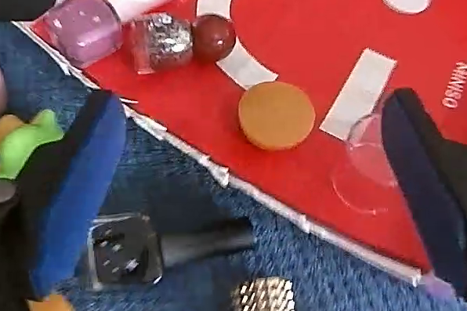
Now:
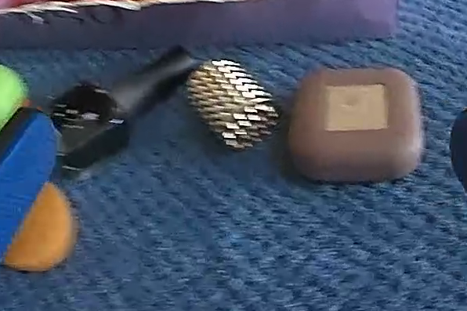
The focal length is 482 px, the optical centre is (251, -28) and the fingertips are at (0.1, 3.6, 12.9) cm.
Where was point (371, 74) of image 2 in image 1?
out of view
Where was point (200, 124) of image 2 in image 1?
out of view
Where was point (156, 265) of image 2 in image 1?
out of view
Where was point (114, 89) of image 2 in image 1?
[165, 240]
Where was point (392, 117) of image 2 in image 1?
out of view
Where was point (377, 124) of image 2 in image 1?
out of view
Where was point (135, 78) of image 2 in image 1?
[189, 238]
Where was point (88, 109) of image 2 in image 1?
[131, 250]
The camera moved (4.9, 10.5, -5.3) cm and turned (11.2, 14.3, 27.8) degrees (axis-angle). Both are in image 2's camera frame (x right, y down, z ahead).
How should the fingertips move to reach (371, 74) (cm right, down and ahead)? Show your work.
Match in image 1: out of view, so can't triangulate
Estimated depth ≈ 18.2 cm
Right of the camera ≈ 4.7 cm
Down from the camera ≈ 4.0 cm
From the fingertips = (right, down, depth) - fingertips = (4.7, 4.0, 18.2) - (0.1, 3.6, 12.9) = (4.6, 0.4, 5.3) cm
Between the fingers? no
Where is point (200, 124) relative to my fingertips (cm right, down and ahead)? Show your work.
Match in image 1: out of view, so can't triangulate
Estimated depth ≈ 19.5 cm
Right of the camera ≈ -2.1 cm
Down from the camera ≈ 6.4 cm
From the fingertips = (right, down, depth) - fingertips = (-2.1, 6.4, 19.5) - (0.1, 3.6, 12.9) = (-2.2, 2.8, 6.6) cm
Between the fingers? no
